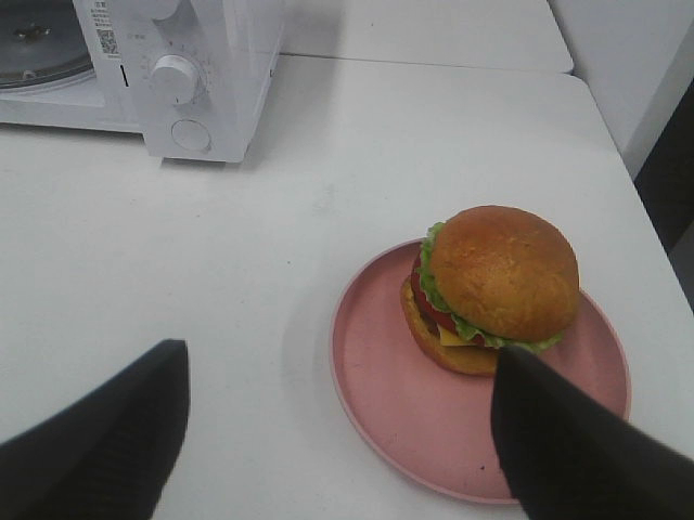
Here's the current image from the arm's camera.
Depth estimate for the surface at (76,337), please. I need it in cm. Roughly is fine. Format: JSON

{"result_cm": 40}

What's the depth to the burger near (493,286) in cm? Roughly is fine. Format: JSON

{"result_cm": 34}

Which object has the greater depth, the surface at (658,52) or the pink plate near (380,379)? Format: JSON

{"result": "surface at (658,52)"}

What distance separates the surface at (295,153) from the camera in cm? Roughly is fine. Format: JSON

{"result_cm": 56}

Tell me how far into the scene the surface at (349,339) sits, measured from the camera. I need it in cm. Roughly is fine. Format: JSON

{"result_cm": 40}

Pick the farther one: the surface at (488,384) or the surface at (239,49). Format: JSON

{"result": "surface at (239,49)"}

